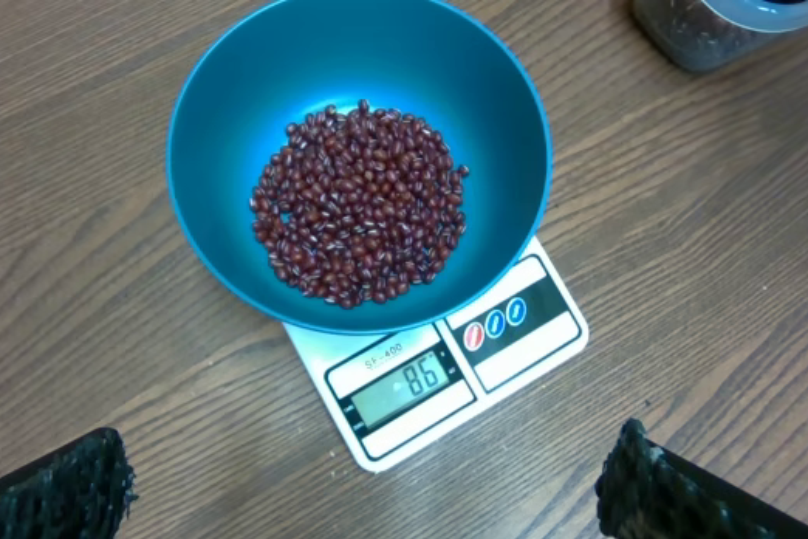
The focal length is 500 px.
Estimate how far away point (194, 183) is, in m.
0.230
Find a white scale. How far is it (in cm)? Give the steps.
Pixel: (406, 381)
Edges: (325, 402), (559, 279)
Size in the image = √((559 − 325)² + (402 − 279)²) = 264 px
Physical size ≈ 15.2 cm
Distance = focal length × physical size / size in the image = 500 × 15.2 / 264 = 28.8 cm
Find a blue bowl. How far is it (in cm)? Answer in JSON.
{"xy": [401, 53], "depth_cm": 26.8}
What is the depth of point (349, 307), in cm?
25.8
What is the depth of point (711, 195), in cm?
33.0
